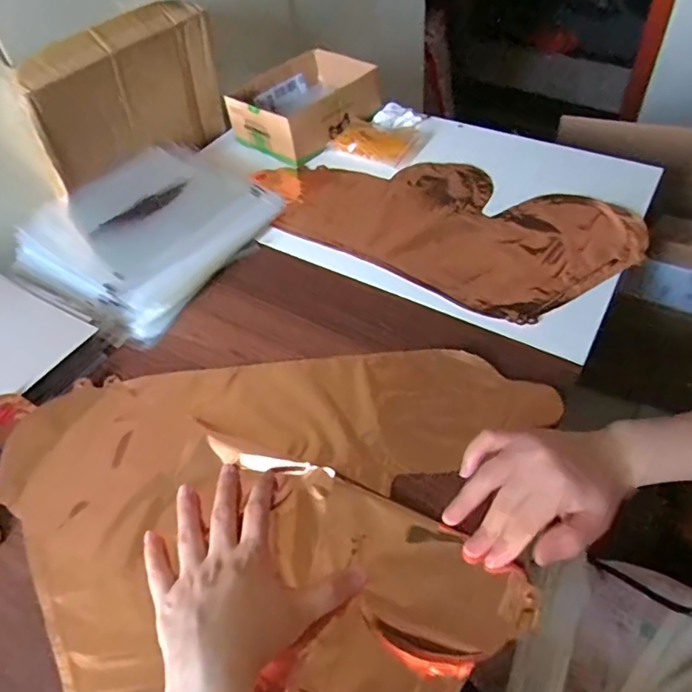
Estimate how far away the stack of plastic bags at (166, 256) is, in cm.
62.6
